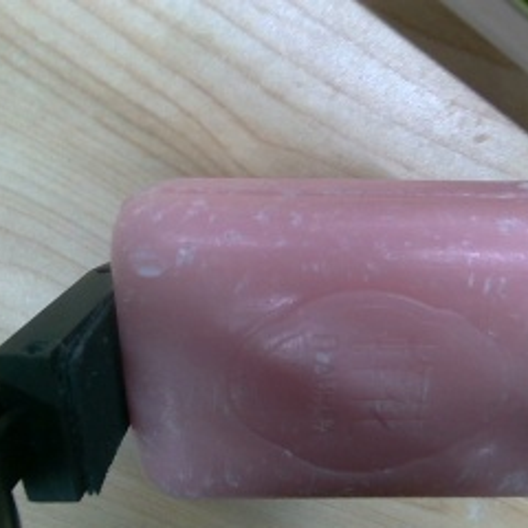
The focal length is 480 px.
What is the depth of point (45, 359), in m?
0.060
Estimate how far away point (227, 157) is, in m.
0.113
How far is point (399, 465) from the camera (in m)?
0.077
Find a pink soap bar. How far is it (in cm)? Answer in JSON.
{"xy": [368, 322], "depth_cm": 6.8}
